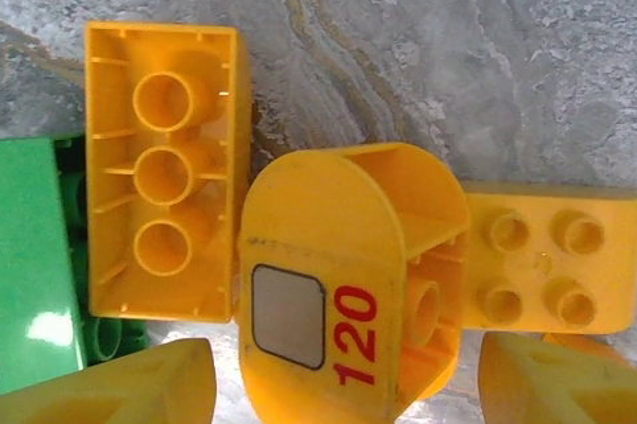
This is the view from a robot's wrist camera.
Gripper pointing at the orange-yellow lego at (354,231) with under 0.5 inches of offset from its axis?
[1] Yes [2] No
[2]
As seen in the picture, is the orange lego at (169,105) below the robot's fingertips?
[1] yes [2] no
[2]
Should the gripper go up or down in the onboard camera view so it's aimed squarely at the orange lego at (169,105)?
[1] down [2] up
[2]
